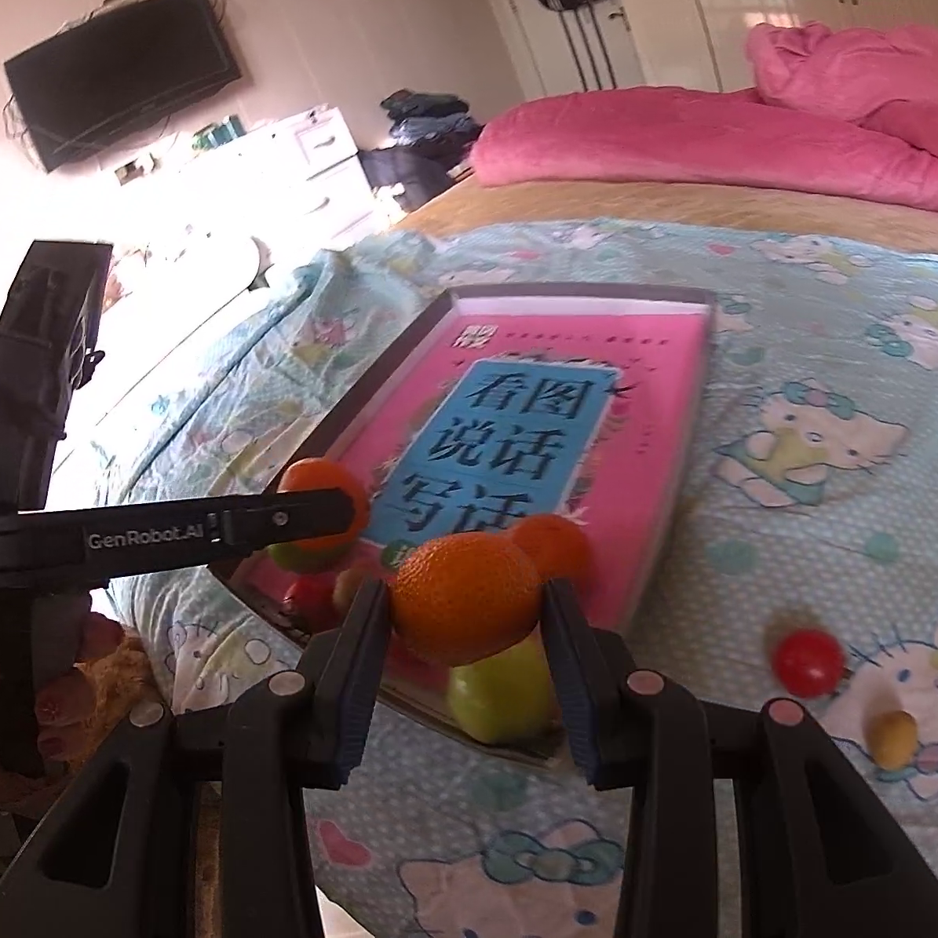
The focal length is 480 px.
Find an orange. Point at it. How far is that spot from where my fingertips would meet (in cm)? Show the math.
Where the fingertips would meet: pixel (472, 599), depth ~ 12.9 cm
Orange: pixel (466, 596), depth ~ 10.4 cm
Forward = object depth - fingertip depth = 10.4 - 12.9 = -2.5 cm
Right of the fingertips ~ -0.1 cm
Down from the fingertips ~ -0.8 cm
Total distance = sqrt(forward**2 + right**2 + down**2) = sqrt((-2.5)**2 + (-0.1)**2 + (-0.8)**2) = 2.6 cm
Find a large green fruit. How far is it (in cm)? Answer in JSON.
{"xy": [501, 695], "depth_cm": 14.7}
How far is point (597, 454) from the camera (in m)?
0.26
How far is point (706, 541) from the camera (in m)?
0.20
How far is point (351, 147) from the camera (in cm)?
132.4
